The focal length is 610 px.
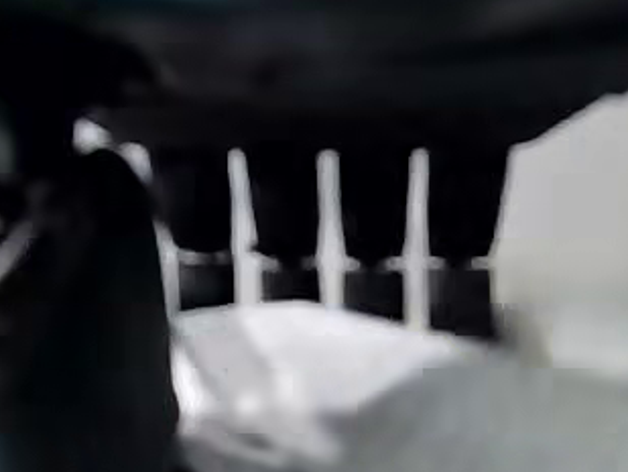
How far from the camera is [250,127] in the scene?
0.082m

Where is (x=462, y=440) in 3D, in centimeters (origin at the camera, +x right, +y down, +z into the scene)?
(3.2, 4.4, 12.8)

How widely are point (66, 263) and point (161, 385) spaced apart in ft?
0.092

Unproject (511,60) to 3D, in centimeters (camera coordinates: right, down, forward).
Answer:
(1.9, -1.7, 6.1)

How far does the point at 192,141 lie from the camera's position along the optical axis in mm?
87

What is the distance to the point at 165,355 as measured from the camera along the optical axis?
88mm

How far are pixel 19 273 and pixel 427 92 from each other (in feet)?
0.147

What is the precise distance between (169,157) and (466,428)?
8.3 cm

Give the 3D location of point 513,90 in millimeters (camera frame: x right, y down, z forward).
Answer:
(21, -16, 66)

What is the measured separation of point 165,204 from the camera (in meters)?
0.103

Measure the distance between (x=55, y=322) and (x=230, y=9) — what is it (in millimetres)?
35

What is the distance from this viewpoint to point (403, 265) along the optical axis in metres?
0.151

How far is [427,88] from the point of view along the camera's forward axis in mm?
65

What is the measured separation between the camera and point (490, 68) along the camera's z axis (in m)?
0.062

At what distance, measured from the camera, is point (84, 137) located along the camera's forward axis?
0.074 meters

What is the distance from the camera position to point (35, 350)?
6.3 centimetres
